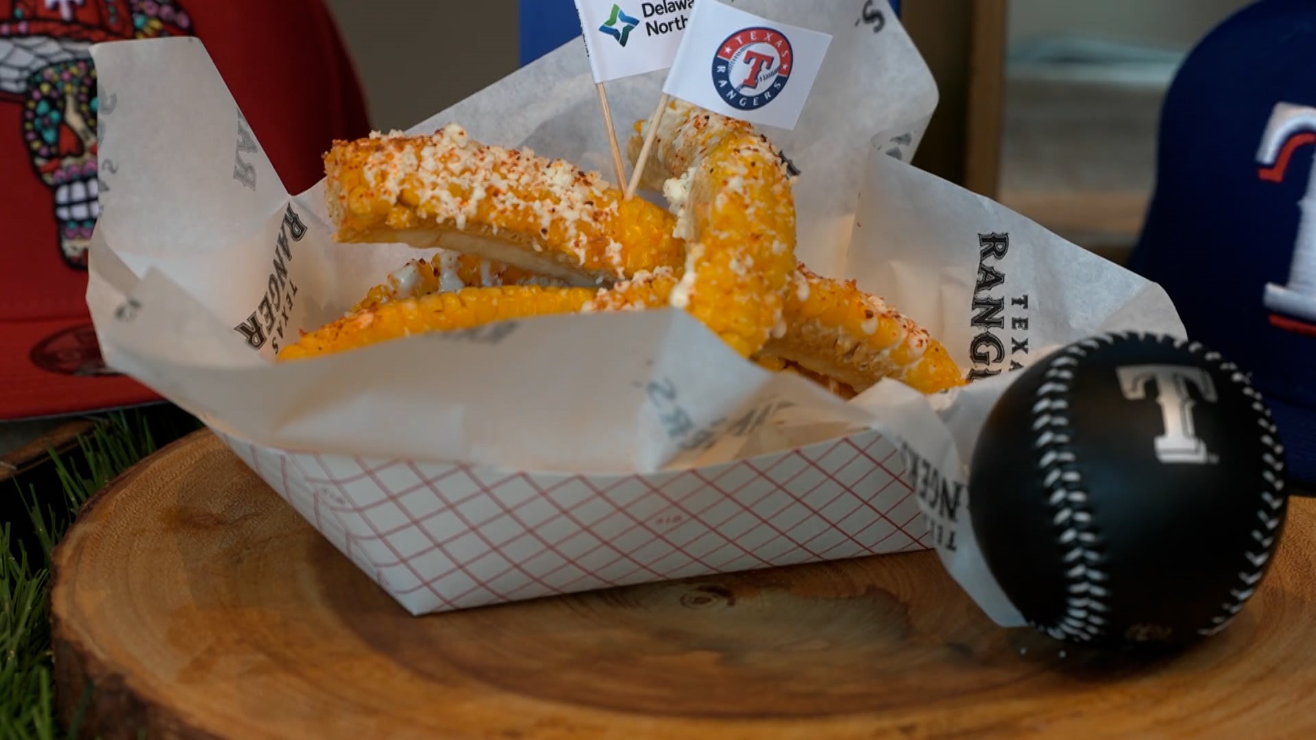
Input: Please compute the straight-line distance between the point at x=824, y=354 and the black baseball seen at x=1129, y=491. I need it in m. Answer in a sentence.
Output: That's roughly 0.118 m.
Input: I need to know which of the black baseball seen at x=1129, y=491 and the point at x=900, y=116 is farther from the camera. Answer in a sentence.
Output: That would be the point at x=900, y=116.
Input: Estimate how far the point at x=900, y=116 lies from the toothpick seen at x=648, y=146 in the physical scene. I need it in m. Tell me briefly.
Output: Approximately 0.104 m.
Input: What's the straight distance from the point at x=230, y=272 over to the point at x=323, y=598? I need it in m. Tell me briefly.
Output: About 0.099 m, straight-line.
